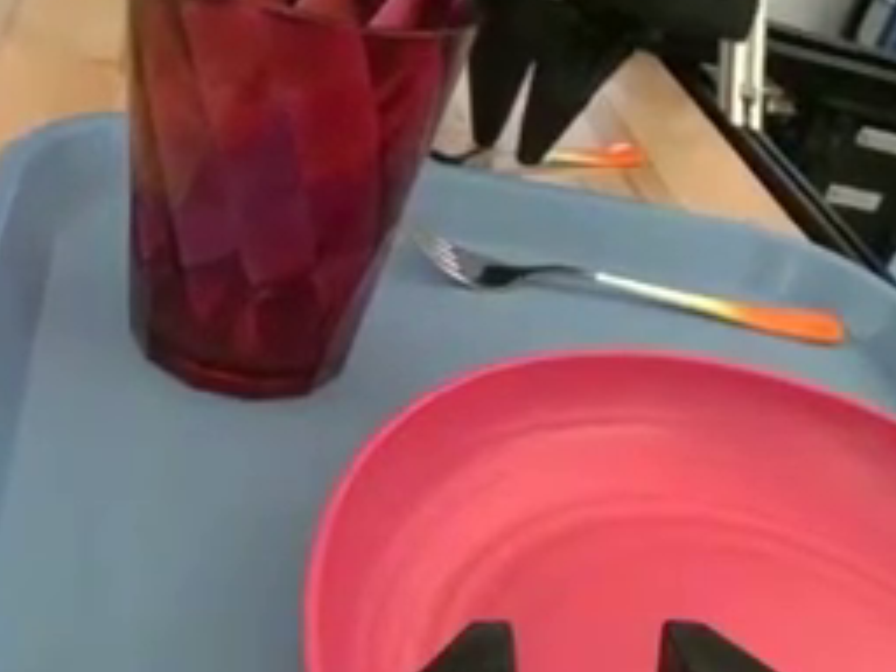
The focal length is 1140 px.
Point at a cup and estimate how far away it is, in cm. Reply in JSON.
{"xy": [299, 22], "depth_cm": 25.6}
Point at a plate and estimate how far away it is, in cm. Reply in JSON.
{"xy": [610, 491], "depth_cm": 32.8}
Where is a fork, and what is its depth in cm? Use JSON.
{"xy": [477, 271], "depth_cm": 43.1}
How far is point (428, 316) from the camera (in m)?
0.402
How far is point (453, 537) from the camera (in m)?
0.290
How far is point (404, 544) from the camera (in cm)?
27.6
